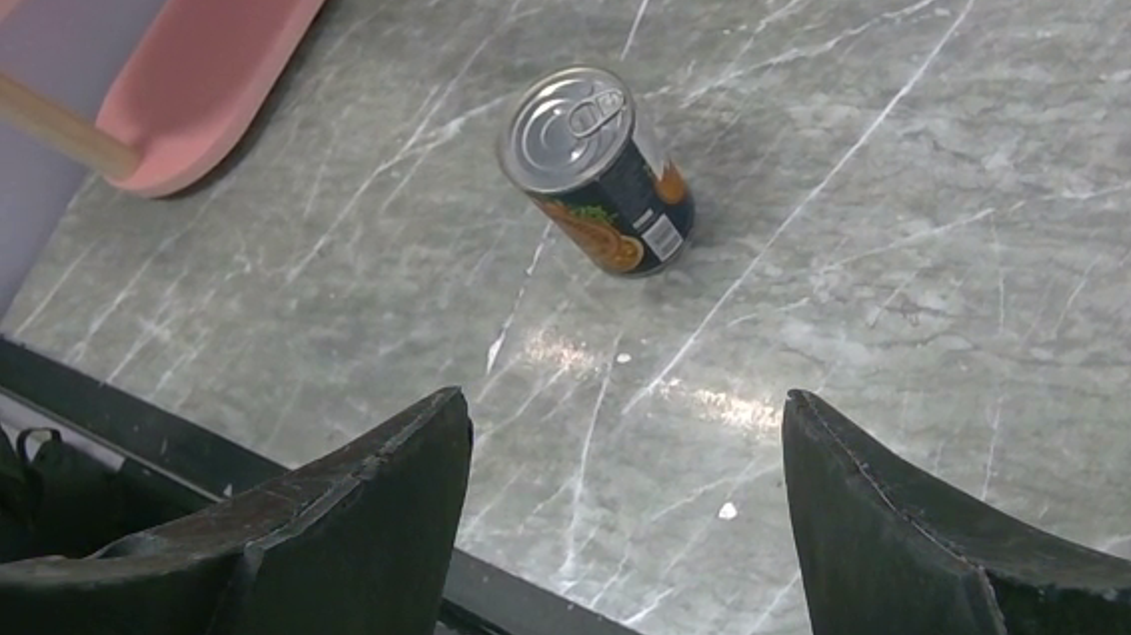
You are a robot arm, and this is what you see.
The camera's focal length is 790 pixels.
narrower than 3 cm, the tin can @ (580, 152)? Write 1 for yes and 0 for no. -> 0
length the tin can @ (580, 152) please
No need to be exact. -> ~12 cm
